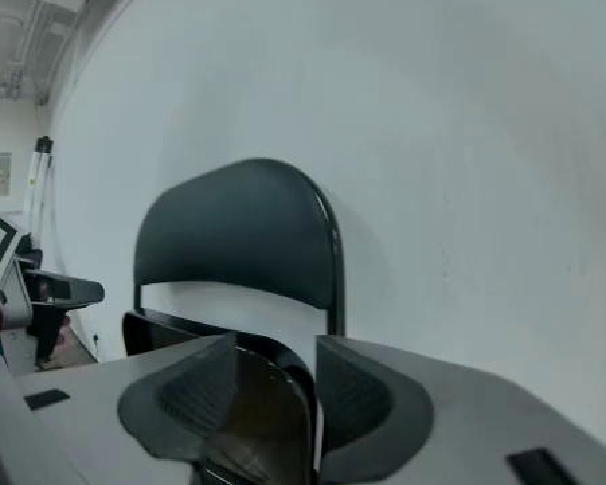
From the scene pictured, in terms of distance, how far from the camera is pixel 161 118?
0.372m

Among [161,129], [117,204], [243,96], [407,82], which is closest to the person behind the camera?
[407,82]

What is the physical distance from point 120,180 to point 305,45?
62.5 cm

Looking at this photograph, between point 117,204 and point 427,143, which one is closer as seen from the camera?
point 427,143

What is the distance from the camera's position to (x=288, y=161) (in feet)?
0.969

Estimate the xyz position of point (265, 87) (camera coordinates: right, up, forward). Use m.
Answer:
(-0.057, 0.263, 0.289)

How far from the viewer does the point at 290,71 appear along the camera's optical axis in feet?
0.892

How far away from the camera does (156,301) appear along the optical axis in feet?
1.444

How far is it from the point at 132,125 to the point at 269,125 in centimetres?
48.2

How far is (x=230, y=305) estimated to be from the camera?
358 millimetres

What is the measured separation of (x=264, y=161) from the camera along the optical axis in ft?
0.892

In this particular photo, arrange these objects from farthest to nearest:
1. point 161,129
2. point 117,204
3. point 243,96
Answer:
point 117,204, point 161,129, point 243,96

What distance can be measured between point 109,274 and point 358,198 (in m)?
0.863

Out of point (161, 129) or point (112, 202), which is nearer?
point (161, 129)

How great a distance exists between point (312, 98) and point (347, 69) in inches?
2.81

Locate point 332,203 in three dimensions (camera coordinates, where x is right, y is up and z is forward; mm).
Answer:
(42, 55, 284)

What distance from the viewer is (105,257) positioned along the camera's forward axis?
1.818 ft

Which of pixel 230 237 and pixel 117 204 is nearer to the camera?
pixel 230 237

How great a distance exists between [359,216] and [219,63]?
0.408 meters

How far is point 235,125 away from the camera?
31.5cm

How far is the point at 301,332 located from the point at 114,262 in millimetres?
682

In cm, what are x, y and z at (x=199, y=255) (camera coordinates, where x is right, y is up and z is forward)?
(-16.6, -2.3, 30.1)

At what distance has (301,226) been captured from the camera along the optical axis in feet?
0.796
